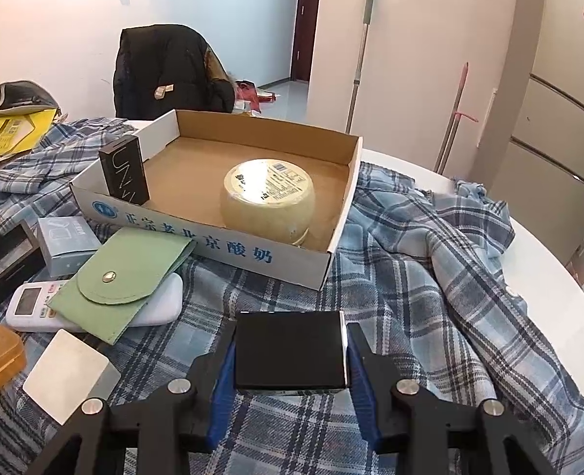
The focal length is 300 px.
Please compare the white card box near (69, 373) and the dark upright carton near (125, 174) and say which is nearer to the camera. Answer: The white card box, I think.
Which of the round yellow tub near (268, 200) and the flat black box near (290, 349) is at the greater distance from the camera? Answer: The round yellow tub.
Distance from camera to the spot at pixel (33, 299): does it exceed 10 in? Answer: nope
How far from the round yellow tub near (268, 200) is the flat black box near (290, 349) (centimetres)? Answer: About 11.8 cm.
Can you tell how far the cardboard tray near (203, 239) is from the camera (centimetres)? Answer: It's about 20.2 cm away.
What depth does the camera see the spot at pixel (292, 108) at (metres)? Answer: The camera is 2.937 m from the spot at pixel (292, 108).
